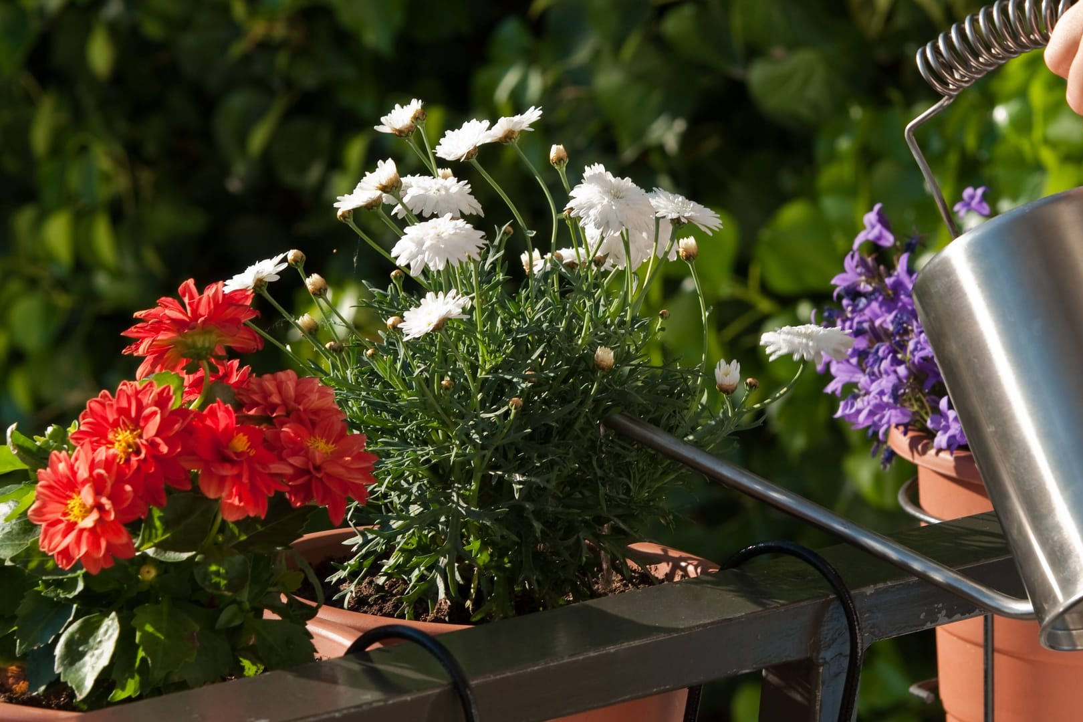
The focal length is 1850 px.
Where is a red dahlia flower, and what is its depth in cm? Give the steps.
Location: (192, 327)
Endpoints: (125, 349), (257, 311)
Size in pixels = sqrt((257 - 125)^2 + (349 - 311)^2) = 137 px
True size: about 6.6 cm
Distance from the camera = focal length * true size / size in pixels = 1850 * 6.6 / 137 = 89.1 cm
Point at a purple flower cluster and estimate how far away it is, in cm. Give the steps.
Location: (888, 343)
Endpoints: (876, 207), (888, 461)
Size in pixels = sqrt((888 - 876)^2 + (461 - 207)^2) = 254 px
True size: about 16.0 cm
Distance from the camera = focal length * true size / size in pixels = 1850 * 16.0 / 254 = 116.5 cm
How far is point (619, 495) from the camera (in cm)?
93.4
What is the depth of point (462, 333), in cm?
93.3
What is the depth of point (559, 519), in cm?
92.5
